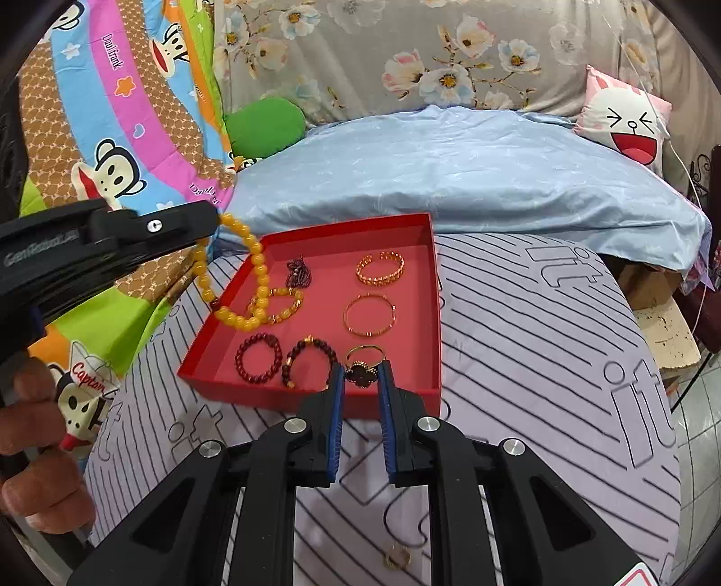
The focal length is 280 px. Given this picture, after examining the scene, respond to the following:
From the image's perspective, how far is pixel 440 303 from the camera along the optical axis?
284mm

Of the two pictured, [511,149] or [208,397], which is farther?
[511,149]

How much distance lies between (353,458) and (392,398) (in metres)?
0.13

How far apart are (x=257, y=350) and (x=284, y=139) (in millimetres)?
970

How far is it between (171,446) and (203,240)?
9.53 inches

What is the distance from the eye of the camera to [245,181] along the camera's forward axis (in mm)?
707

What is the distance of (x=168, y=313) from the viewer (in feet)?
1.32

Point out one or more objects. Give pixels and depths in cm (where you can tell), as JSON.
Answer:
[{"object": "blue quilt", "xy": [450, 167], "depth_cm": 47.2}, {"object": "black clover bracelet", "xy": [362, 371]}, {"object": "bunny pillow", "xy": [627, 126]}, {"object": "red tray", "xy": [293, 399]}]

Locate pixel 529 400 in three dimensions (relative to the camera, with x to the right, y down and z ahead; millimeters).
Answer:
(134, 78, 185)

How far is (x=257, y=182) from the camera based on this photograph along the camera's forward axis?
658 millimetres

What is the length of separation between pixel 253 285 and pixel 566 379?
377 mm

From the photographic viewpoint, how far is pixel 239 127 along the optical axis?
0.85 meters

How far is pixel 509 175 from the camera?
0.42m

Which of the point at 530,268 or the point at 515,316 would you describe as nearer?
the point at 515,316

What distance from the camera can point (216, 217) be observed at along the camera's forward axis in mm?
119

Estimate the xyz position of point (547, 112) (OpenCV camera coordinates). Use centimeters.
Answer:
(74.9, -76.8, 73.6)

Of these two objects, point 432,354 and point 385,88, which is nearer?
point 432,354

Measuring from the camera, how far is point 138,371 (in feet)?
1.01
